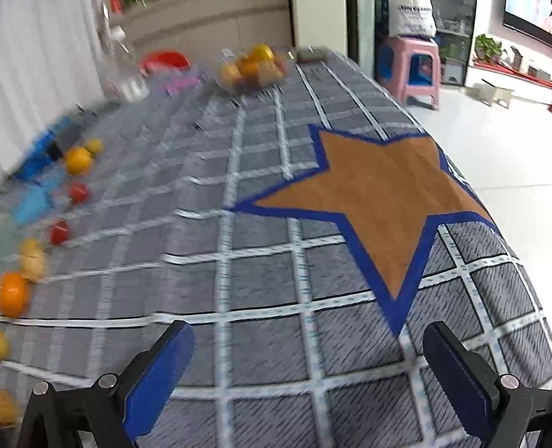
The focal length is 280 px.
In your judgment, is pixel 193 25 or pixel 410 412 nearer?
pixel 410 412

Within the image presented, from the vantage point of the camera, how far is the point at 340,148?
8.61 inches

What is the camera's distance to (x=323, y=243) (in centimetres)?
15.5

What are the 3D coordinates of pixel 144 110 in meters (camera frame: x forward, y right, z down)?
(0.400, -0.226, -0.192)

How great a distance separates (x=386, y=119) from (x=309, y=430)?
0.847ft

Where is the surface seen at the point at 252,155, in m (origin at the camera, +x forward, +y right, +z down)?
(0.233, -0.021, -0.059)

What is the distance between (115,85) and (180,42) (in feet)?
3.728

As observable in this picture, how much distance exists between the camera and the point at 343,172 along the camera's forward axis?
19.7 cm

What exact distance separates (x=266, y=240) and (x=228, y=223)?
0.103 feet

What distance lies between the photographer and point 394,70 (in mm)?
1343

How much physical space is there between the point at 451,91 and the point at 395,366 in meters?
2.342

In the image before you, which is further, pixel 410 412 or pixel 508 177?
pixel 508 177

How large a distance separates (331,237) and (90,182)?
0.277 metres

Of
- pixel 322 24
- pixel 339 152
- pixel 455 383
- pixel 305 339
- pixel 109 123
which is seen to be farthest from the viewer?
pixel 322 24

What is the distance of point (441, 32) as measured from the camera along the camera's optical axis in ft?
4.532

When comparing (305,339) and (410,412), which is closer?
(410,412)

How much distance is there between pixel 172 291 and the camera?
5.83 inches

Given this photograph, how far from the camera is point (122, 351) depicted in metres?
0.125

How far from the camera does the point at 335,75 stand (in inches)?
14.19

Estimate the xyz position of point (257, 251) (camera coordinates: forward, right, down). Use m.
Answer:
(0.159, -0.011, 0.016)

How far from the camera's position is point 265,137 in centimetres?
25.2

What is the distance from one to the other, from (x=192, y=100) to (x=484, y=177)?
1.196 meters

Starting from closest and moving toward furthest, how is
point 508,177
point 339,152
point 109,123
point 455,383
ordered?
1. point 455,383
2. point 339,152
3. point 109,123
4. point 508,177
